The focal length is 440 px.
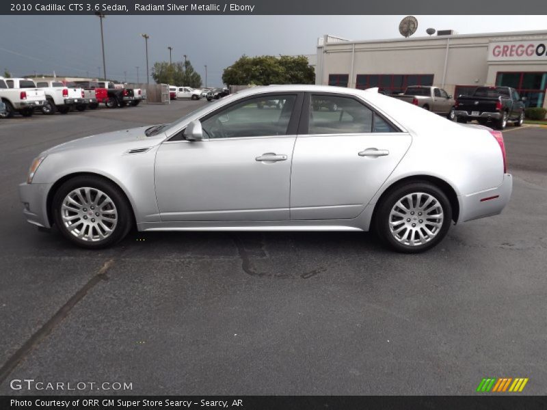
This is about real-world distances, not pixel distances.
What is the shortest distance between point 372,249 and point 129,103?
32.3m

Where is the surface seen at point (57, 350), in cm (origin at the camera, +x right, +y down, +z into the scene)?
(-135, 91, 275)

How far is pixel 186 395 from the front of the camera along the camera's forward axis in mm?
2395

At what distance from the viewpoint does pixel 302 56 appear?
74.9m

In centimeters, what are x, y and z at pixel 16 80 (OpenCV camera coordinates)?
(-1238, -597, 2112)

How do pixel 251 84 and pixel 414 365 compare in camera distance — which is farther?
pixel 251 84

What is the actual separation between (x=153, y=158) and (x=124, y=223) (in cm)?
71

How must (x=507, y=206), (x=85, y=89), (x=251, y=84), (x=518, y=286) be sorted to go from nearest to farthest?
(x=518, y=286) < (x=507, y=206) < (x=85, y=89) < (x=251, y=84)

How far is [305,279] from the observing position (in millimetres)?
3826

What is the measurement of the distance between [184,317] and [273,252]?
1.43m

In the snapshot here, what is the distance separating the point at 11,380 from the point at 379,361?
6.99 ft

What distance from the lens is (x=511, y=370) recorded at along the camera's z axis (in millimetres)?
2631

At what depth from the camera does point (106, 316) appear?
3.18 meters

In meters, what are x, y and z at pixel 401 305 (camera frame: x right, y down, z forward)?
(0.98, 0.78, 3.38)

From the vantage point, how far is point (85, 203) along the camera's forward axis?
425cm

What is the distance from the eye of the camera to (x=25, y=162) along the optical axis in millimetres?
9000

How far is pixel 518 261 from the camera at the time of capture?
14.1ft

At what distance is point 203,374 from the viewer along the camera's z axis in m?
2.56

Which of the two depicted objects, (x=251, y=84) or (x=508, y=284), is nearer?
(x=508, y=284)

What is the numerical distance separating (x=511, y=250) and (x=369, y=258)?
5.20 feet

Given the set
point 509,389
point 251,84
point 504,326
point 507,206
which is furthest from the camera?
point 251,84

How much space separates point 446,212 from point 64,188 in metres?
3.71

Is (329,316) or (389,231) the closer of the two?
(329,316)
